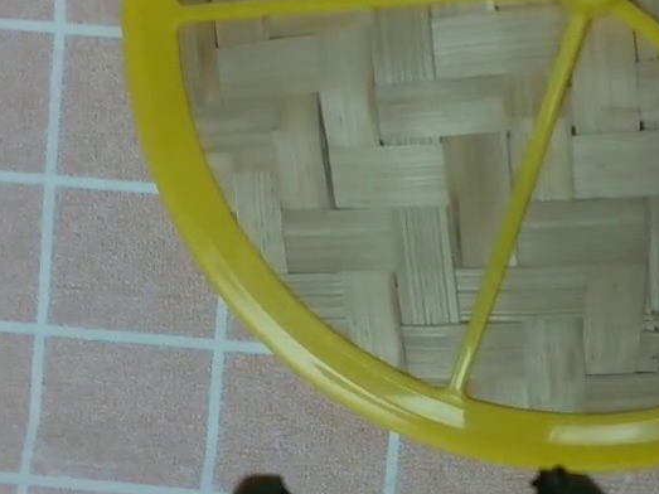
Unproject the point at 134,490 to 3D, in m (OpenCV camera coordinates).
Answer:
(-0.051, 0.064, 0.299)

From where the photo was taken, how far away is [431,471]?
11.37 inches

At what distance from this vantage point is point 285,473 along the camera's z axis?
11.56 inches

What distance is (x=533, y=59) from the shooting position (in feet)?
0.875

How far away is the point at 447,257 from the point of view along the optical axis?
0.894 ft

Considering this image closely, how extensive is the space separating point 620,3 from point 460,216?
0.061 meters

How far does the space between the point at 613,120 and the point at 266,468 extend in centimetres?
12.4

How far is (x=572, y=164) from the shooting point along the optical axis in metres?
0.269

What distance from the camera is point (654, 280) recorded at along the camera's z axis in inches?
10.41

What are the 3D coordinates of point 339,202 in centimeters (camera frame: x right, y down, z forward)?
(0.2, -1.1, 27.6)

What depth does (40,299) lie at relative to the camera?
11.82 inches

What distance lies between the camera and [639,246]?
265mm

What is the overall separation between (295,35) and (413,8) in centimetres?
2.9

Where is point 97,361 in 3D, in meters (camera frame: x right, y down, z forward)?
(-0.060, 0.030, 0.299)

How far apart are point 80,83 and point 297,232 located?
0.233 feet

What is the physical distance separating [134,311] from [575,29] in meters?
0.131

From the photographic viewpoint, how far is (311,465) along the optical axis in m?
0.293

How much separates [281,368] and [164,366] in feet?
0.100
